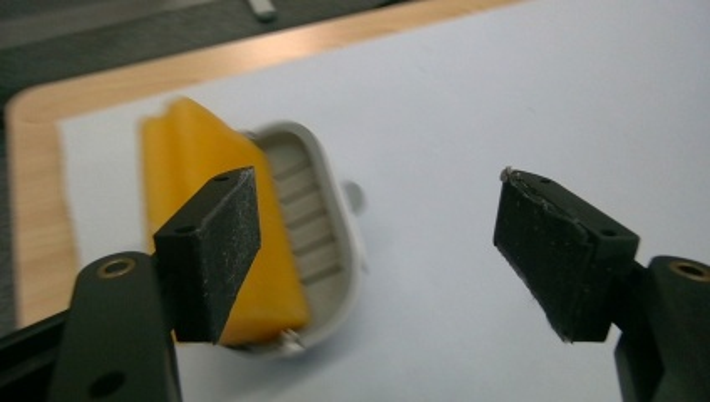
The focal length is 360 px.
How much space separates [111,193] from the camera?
0.241 metres

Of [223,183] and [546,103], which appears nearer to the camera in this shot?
[223,183]

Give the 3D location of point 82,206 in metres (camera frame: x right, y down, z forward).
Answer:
(-0.177, 0.004, 0.235)

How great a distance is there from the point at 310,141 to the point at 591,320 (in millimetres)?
174

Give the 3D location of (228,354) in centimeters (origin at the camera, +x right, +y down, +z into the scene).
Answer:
(-7.1, 8.5, 20.2)

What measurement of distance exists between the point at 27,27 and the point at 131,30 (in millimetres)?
282

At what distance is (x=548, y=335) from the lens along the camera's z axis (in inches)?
8.79

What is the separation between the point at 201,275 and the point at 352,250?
121 mm

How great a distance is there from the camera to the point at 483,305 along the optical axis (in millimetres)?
228

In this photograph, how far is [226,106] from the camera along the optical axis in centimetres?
28.5

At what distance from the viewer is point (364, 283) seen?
0.228 m

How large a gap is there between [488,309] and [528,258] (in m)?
0.151

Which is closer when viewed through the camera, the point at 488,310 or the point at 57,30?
the point at 488,310

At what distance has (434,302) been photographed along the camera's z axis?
227mm

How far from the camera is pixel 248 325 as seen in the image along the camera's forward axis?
0.492 feet

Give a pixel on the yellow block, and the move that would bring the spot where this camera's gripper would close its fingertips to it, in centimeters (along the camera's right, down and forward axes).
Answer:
(270,278), offset (-4.4, 4.0, 5.9)

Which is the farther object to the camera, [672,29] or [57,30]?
[57,30]

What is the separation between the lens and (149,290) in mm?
65

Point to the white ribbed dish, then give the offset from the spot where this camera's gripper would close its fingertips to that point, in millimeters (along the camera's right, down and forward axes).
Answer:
[330, 243], offset (-18, 28, 89)
